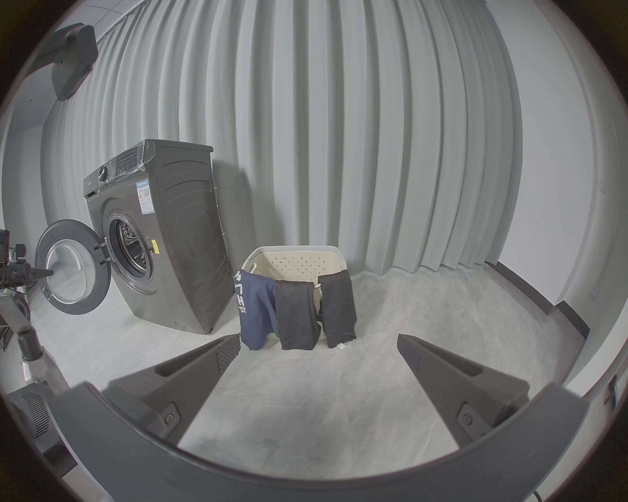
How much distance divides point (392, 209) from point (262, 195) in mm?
783

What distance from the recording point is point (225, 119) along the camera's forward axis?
75.3 cm

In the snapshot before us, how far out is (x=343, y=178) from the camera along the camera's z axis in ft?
3.143

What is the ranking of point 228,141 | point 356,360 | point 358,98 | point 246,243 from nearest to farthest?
1. point 356,360
2. point 358,98
3. point 228,141
4. point 246,243

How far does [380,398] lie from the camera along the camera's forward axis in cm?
46.1

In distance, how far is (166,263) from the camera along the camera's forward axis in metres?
0.507

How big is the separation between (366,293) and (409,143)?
3.175 ft

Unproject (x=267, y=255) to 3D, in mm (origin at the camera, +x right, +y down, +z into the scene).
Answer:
(-225, 22, 793)

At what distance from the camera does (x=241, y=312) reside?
58.5cm

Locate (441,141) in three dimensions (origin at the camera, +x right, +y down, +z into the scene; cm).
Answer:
(77.5, -66.7, 76.8)

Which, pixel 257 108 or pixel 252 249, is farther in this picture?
pixel 252 249

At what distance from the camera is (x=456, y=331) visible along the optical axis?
0.670 metres

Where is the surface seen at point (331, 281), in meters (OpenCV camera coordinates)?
(0.056, 0.101, 0.545)

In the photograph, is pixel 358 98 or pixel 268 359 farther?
pixel 358 98

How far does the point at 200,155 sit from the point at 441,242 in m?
1.566

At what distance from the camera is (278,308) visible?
0.547 meters

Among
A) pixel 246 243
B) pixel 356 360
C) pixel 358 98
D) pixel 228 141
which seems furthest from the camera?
pixel 246 243

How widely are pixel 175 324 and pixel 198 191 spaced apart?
661 millimetres

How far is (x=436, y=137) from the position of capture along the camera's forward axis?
75.2cm

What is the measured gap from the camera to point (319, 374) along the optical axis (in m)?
0.568

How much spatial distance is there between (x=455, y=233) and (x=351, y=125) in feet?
3.486

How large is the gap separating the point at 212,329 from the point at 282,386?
0.471 meters

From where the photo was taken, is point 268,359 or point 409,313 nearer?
point 268,359
